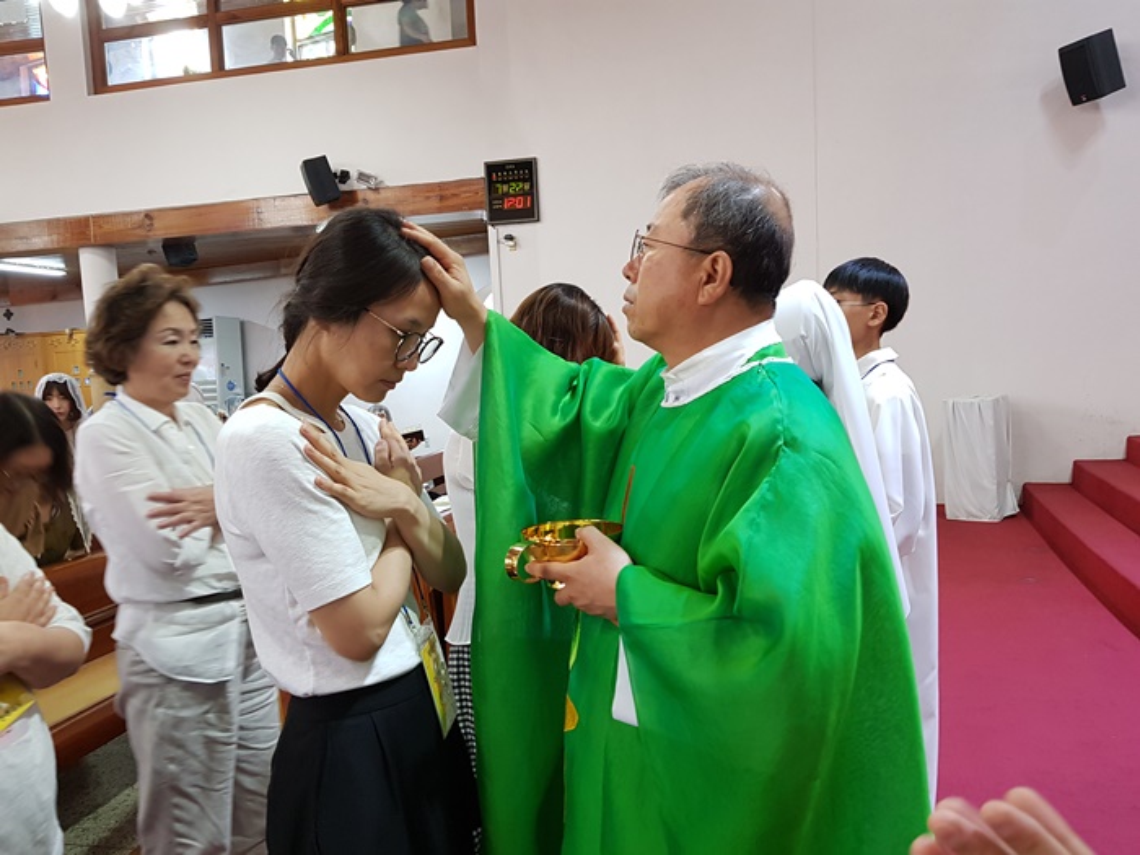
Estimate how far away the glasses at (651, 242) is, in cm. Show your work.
Edge pixels: (629, 256), (715, 252)
Real size ≈ 11.9 cm
Size in the image = √((715 − 629)² + (256 − 252)²) = 86 px
Focal length ≈ 860 px
Depth = focal length × real size ÷ size in the image = 860 × 11.9 ÷ 86 = 119.0 cm
